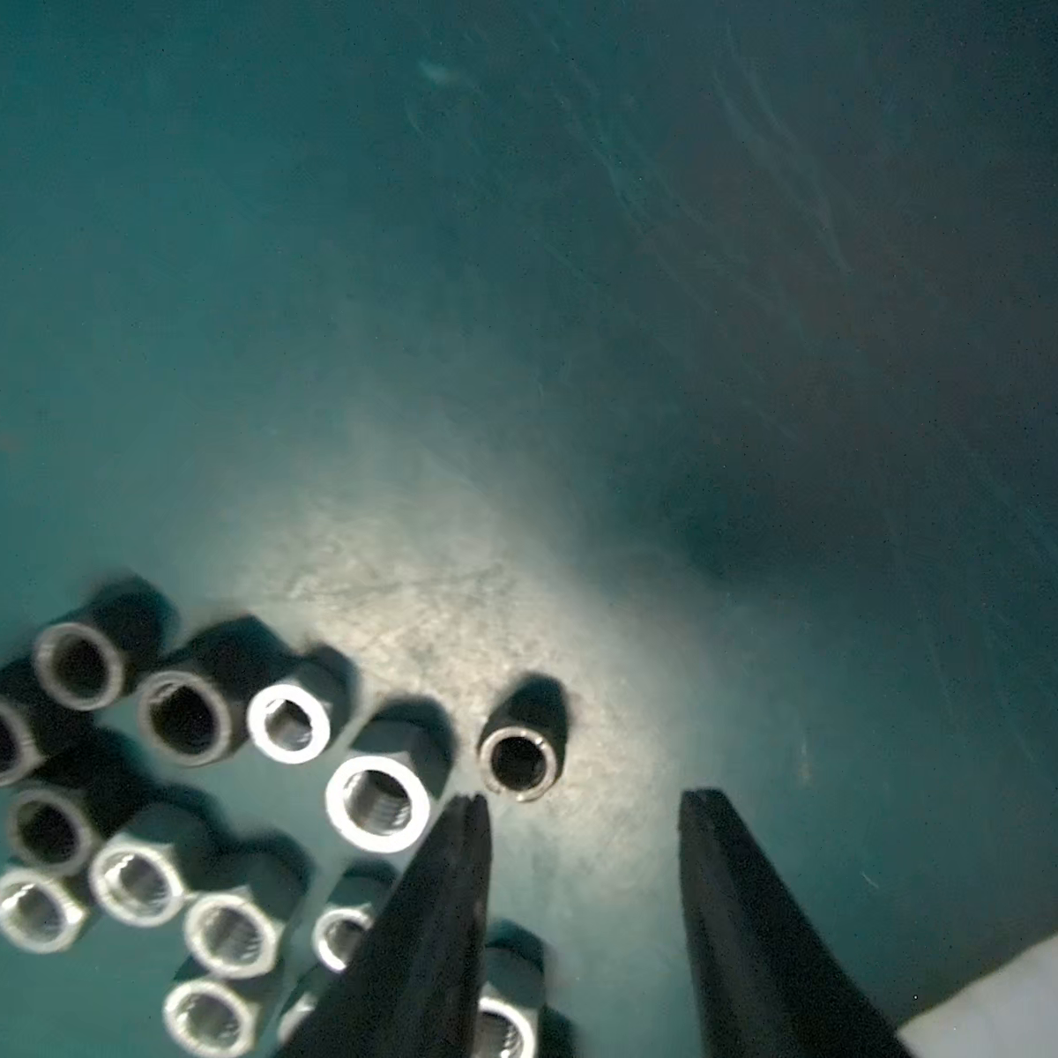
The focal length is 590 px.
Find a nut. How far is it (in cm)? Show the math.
Position in the image: (152, 861)
Endpoints: (114, 836), (192, 896)
Size in pixels = √((192 − 114)² + (896 − 836)²) = 98 px
Physical size ≈ 2.3 cm
Depth = focal length × physical size / size in pixels = 590 × 2.3 / 98 = 13.8 cm
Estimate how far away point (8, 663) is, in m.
0.148
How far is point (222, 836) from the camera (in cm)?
15.3
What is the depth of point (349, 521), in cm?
13.3
